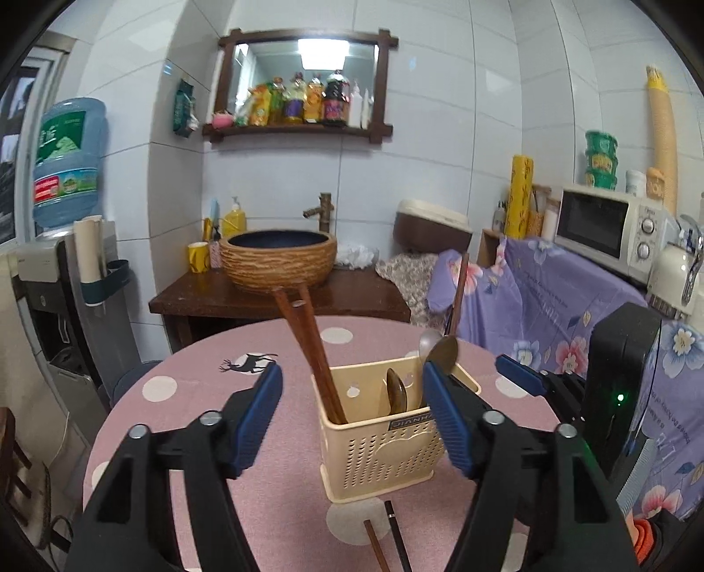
The distance between the lens and the cream perforated utensil holder located at (378,457) is 211 millimeters.
The point at (238,358) appears at a camera distance of 477 millimeters.
The straight-line distance between the purple floral cloth located at (550,308) and the cream perforated utensil holder located at (378,457) is 811 millimeters.
Of the point at (518,339) and the woven basin located at (276,259), nearest the camera position is the woven basin located at (276,259).
In camera coordinates, the pink dotted round table located at (199,395) has a depth of 369 millimeters.
The camera sees the purple floral cloth located at (550,308) at a depth of 716 millimeters.
